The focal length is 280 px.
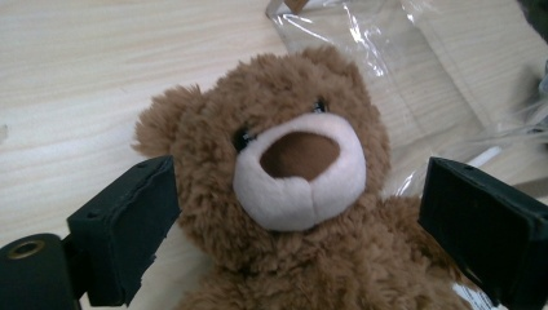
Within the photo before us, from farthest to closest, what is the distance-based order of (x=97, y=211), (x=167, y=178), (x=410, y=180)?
(x=410, y=180) → (x=167, y=178) → (x=97, y=211)

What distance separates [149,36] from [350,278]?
25.1cm

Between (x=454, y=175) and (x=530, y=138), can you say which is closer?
(x=454, y=175)

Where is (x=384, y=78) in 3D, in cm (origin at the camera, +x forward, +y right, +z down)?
(31.5, 12.4, -8.7)

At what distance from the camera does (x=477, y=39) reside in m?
0.394

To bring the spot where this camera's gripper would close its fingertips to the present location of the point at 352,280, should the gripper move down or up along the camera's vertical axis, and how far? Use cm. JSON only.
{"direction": "down", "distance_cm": 5.2}

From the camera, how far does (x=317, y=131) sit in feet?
0.419

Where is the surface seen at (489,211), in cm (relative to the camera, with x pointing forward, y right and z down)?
(6.8, 5.3, 1.4)

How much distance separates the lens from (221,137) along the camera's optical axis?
141 millimetres

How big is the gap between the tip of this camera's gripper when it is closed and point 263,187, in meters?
0.022

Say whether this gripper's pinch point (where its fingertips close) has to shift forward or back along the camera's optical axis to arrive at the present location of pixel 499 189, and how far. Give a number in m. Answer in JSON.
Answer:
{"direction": "back", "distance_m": 0.043}

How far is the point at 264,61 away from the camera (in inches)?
6.11

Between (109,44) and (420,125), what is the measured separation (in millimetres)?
315

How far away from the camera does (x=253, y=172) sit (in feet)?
0.424

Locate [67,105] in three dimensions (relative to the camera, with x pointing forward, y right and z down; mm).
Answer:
(211, -156, -38)

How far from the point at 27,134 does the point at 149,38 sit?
122mm

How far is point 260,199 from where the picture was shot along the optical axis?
129mm

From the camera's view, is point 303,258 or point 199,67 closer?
point 303,258

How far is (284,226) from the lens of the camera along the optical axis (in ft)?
0.443

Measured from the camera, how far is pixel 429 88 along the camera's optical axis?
0.331 m

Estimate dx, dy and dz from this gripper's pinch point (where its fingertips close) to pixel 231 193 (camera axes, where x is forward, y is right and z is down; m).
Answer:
(0.027, -0.031, 0.011)

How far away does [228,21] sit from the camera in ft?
0.919

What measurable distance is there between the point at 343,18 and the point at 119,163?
0.284 meters

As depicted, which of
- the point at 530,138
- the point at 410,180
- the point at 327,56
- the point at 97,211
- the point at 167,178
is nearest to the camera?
the point at 97,211

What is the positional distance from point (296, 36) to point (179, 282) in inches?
10.06

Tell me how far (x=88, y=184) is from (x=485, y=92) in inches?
17.59

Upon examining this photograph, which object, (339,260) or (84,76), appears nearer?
(339,260)
